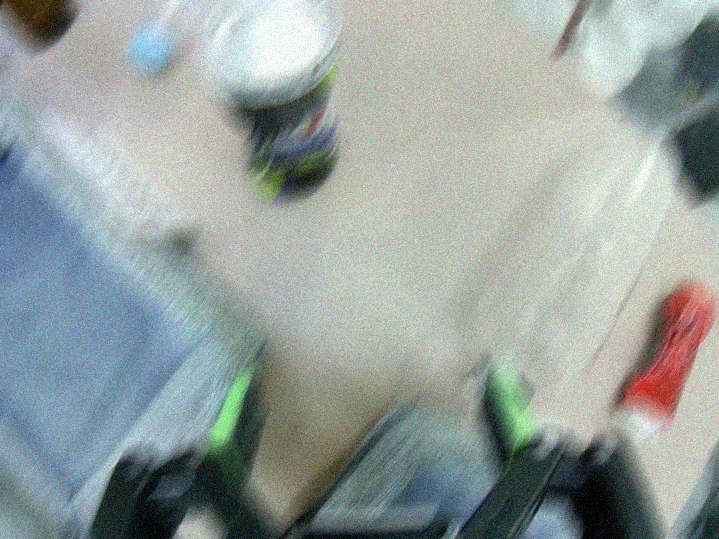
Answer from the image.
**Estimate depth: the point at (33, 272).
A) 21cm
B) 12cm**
A

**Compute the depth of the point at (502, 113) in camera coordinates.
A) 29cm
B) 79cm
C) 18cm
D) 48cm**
A

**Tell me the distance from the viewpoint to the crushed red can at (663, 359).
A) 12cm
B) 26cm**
B

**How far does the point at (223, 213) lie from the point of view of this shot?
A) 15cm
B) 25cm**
B

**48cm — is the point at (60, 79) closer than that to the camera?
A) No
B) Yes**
B

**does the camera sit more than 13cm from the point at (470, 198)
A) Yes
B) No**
A

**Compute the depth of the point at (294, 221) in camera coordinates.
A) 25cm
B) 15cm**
A

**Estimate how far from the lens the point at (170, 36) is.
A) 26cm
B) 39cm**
A

